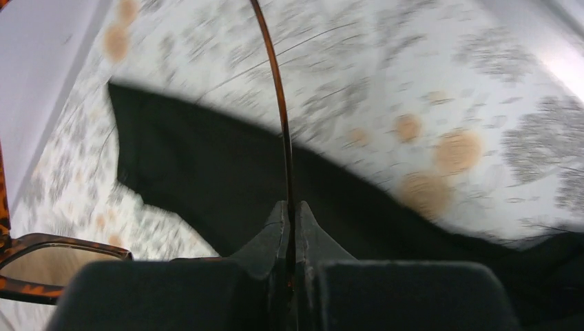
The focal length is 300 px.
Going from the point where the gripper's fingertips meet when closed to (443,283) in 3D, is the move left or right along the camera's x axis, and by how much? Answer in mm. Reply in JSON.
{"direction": "right", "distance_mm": 17}

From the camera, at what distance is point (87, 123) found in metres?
0.375

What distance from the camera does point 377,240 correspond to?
0.229 meters

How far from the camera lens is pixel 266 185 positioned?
279 millimetres

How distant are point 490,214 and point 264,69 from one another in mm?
216

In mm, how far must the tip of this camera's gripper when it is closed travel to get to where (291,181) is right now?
117

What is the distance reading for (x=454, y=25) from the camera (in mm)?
204

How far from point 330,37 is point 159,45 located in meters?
0.184

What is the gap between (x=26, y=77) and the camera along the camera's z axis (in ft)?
1.255

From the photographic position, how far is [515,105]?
19.9 cm

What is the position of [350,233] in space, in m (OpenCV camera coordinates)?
(0.045, 0.052, 0.239)

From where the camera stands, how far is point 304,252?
0.270 ft

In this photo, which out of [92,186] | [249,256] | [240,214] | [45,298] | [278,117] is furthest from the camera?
[92,186]

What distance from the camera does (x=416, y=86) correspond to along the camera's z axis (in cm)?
22.1

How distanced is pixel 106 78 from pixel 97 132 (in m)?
0.070

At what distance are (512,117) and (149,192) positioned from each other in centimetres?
35.4

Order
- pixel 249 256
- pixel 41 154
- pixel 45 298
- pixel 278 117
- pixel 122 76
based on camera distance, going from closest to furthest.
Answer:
1. pixel 249 256
2. pixel 45 298
3. pixel 278 117
4. pixel 122 76
5. pixel 41 154

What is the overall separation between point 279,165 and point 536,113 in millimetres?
193

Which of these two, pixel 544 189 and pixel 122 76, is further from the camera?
pixel 122 76

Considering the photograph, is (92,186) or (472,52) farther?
(92,186)

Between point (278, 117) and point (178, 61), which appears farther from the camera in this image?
point (178, 61)

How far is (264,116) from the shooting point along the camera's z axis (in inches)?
10.81

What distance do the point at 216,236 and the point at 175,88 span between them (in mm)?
162

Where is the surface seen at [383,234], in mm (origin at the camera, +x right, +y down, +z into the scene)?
(68, 50, 228)

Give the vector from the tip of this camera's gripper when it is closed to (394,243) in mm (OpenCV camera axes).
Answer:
(77, 38, 76)

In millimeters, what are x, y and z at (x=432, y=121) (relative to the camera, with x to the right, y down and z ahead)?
(103, -36, 221)

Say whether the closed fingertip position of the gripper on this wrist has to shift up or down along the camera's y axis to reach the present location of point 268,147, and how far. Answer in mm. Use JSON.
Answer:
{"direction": "up", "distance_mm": 37}
